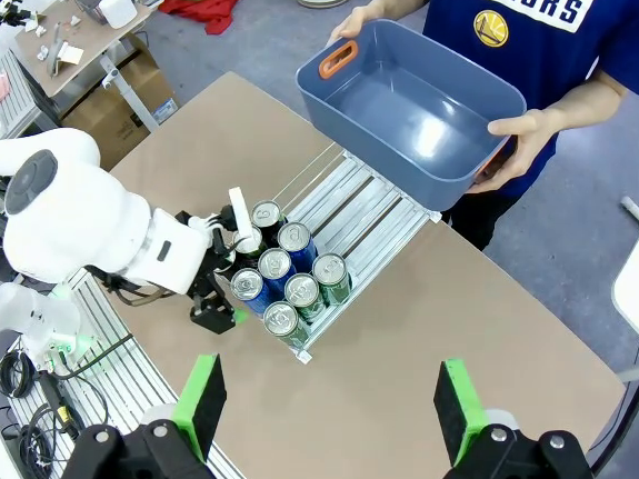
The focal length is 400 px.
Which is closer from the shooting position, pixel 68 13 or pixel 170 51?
pixel 68 13

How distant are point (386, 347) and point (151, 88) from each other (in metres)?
1.78

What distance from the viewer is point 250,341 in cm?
71.5

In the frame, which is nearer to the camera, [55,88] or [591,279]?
[55,88]

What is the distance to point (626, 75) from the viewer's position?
45.0 cm

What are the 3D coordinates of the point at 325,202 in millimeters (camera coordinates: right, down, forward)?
(11, -73, 801)

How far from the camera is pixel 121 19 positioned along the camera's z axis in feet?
4.63

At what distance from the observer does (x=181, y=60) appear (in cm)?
234.8

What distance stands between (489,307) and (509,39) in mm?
461

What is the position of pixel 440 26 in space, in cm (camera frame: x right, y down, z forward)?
(21.3, -38.1, 62.7)

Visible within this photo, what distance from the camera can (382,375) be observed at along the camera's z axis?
658mm

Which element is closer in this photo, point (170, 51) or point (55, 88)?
point (55, 88)

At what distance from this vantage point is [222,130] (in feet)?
3.03

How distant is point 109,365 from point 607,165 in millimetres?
2274

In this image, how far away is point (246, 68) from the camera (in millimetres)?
2208

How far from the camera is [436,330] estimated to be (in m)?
0.68

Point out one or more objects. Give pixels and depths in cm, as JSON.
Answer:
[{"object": "table", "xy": [469, 325], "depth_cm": 67.1}, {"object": "blue bin", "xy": [413, 112], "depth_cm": 58.7}]

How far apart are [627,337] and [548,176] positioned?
33.39 inches
